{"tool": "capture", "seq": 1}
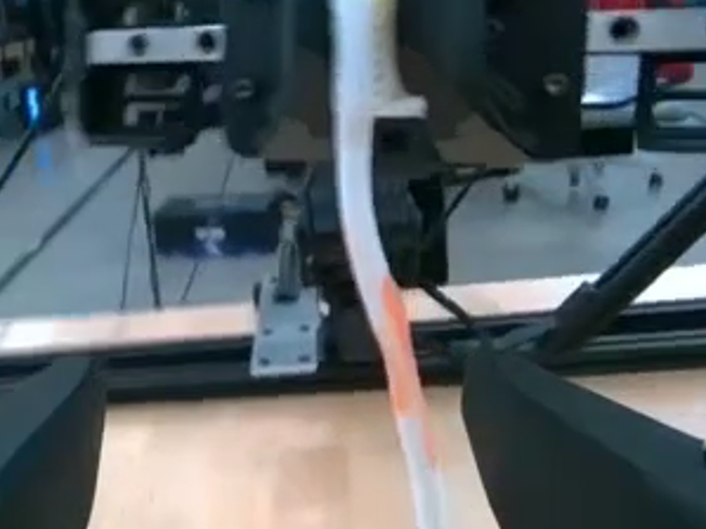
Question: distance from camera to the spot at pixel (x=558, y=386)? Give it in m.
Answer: 0.097 meters.

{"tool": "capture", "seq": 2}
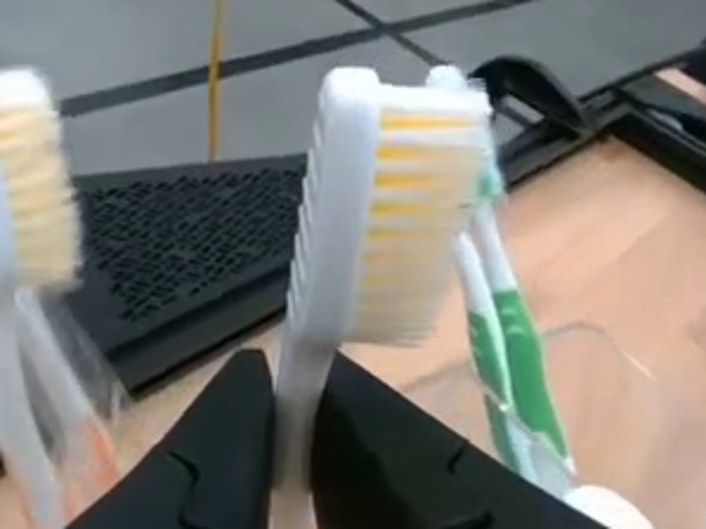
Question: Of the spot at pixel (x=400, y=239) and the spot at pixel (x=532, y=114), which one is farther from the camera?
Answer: The spot at pixel (x=532, y=114).

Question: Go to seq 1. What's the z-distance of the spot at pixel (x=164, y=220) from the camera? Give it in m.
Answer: 3.161 meters.

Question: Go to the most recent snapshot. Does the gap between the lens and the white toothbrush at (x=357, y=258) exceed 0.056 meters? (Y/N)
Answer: Y.

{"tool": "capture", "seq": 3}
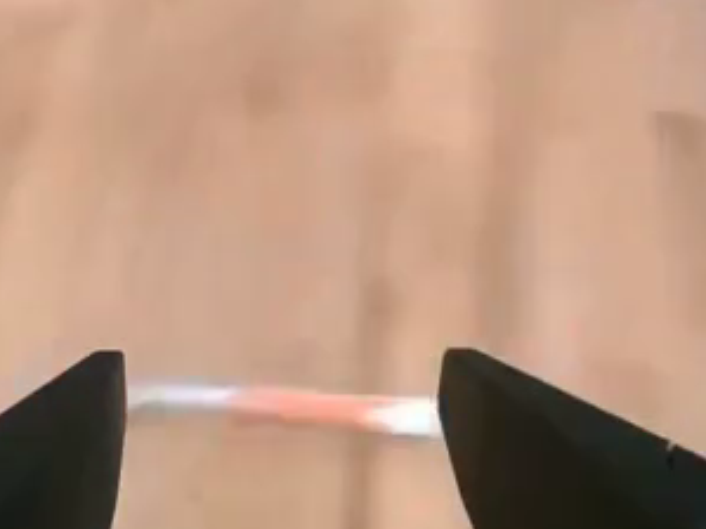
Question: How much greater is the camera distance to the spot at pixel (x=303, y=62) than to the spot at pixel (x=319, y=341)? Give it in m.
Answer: 0.046 meters.

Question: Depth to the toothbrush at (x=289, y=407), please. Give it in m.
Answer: 0.275 meters.

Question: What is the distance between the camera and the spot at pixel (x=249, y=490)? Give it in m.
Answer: 0.261 meters.

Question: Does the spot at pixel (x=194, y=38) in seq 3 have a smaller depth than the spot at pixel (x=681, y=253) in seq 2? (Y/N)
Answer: Y.

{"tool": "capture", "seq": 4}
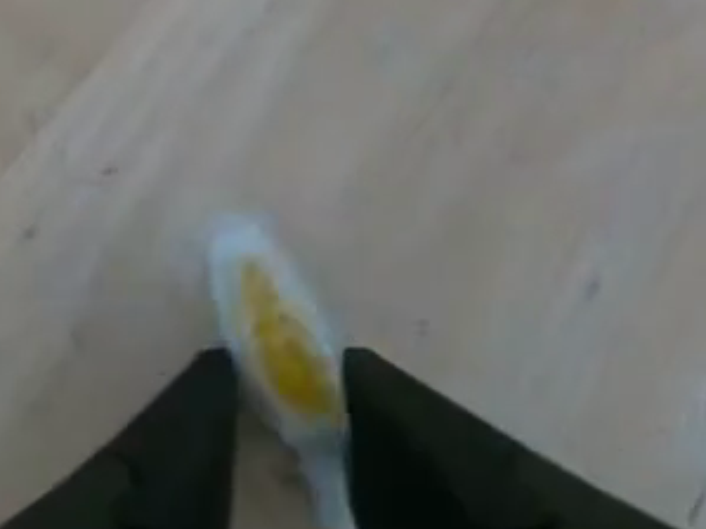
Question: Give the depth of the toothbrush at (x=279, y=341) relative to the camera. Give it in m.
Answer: 0.104 meters.

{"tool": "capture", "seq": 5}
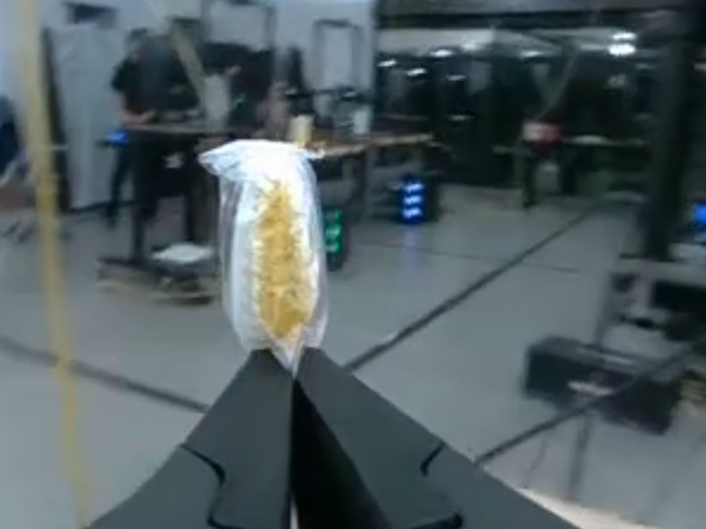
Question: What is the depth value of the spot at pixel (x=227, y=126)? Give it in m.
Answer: 4.519 meters.

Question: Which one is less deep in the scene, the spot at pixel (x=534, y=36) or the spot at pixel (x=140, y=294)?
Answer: The spot at pixel (x=140, y=294).

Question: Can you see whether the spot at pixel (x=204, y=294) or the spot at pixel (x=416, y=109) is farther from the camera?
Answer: The spot at pixel (x=416, y=109).

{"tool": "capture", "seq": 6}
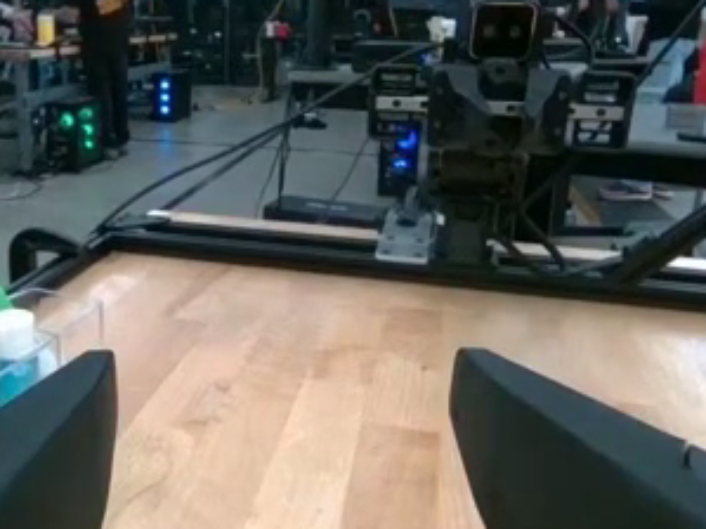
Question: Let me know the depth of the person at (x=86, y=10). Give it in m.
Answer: 4.533 meters.

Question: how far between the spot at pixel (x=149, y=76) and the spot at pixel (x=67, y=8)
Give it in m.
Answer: 0.754 meters.

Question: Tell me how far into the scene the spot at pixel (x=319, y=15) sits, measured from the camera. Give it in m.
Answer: 1.413 meters.

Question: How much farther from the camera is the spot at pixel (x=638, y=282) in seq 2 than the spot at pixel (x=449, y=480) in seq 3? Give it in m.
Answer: 0.138 meters.

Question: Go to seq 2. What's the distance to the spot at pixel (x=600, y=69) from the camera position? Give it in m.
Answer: 2.878 meters.

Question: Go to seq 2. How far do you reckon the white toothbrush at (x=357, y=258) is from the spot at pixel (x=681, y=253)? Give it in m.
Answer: 0.414 meters.

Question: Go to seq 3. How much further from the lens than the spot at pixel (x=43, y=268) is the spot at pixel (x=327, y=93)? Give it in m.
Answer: 0.071 meters.

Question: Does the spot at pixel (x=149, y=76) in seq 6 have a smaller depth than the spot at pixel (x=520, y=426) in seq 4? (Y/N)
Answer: N.

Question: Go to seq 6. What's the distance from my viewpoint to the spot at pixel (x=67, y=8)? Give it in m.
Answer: 4.565 meters.

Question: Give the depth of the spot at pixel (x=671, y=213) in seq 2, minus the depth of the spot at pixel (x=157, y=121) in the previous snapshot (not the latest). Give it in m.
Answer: -3.877 meters.

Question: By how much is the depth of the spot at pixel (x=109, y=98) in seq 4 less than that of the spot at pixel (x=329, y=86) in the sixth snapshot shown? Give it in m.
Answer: 1.276 meters.

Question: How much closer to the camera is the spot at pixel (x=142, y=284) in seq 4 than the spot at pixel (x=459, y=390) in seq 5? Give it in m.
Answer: 3.068 meters.

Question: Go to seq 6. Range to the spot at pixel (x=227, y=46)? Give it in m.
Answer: 5.288 meters.

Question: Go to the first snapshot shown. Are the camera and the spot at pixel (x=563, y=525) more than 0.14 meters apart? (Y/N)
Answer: N.

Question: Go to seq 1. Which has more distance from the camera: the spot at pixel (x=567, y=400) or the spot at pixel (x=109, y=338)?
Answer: The spot at pixel (x=109, y=338).

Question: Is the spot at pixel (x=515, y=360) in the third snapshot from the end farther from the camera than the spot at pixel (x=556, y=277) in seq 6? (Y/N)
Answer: N.

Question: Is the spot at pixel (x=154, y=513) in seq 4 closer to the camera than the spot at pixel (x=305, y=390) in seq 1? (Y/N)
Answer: Y.

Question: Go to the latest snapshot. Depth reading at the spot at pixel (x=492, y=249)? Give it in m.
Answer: 0.778 meters.

